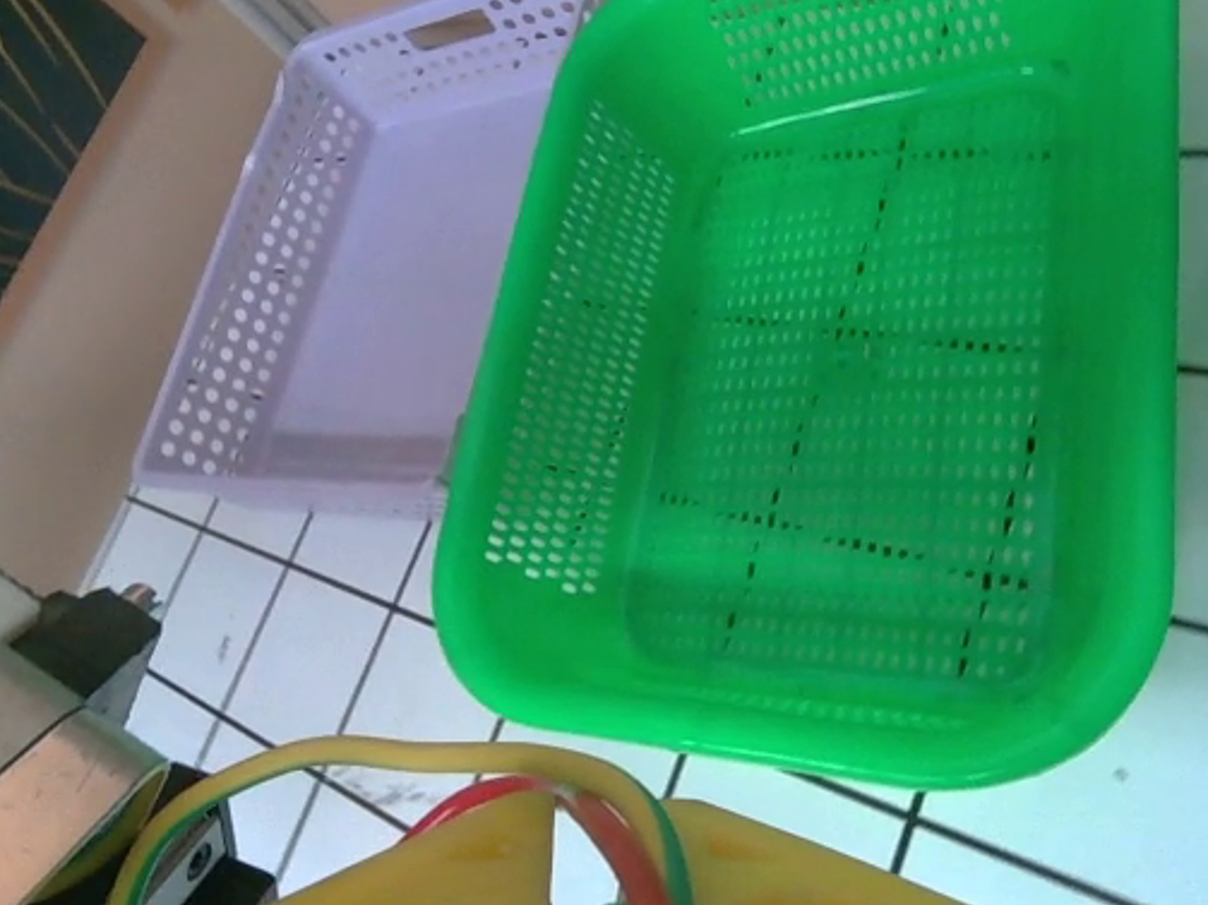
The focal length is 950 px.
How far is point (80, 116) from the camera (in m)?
0.712
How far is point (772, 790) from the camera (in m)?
0.393
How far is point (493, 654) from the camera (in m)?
0.377
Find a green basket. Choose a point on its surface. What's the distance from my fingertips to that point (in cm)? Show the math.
Where the fingertips would meet: at (611, 852), depth ≈ 9.3 cm
Green basket: at (832, 397), depth ≈ 43.8 cm
Ahead = object depth − fingertip depth = 43.8 − 9.3 = 34.5 cm
Right of the fingertips ≈ 11.0 cm
Down from the fingertips ≈ -8.3 cm
Total distance = √(ahead² + right² + down²) = √(34.5² + 11.0² + (-8.3)²) = 37.2 cm
